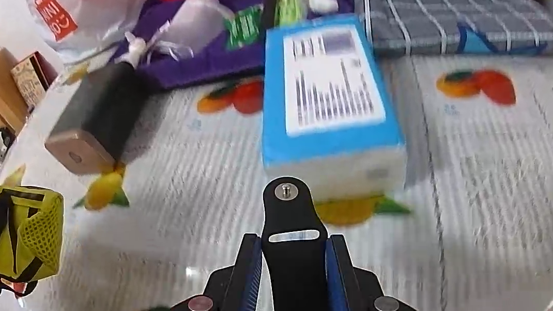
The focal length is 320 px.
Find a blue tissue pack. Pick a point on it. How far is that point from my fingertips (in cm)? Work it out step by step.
Where the fingertips would meet: at (296, 250), depth ≈ 12.9 cm
Blue tissue pack: at (331, 127), depth ≈ 19.5 cm
Forward = object depth - fingertip depth = 19.5 - 12.9 = 6.6 cm
Right of the fingertips ≈ 2.2 cm
Down from the fingertips ≈ -5.9 cm
Distance = sqrt(forward^2 + right^2 + down^2) = sqrt(6.6^2 + 2.2^2 + (-5.9)^2) = 9.1 cm
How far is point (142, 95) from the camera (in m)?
0.35
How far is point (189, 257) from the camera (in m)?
0.23
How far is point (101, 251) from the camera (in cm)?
24.5
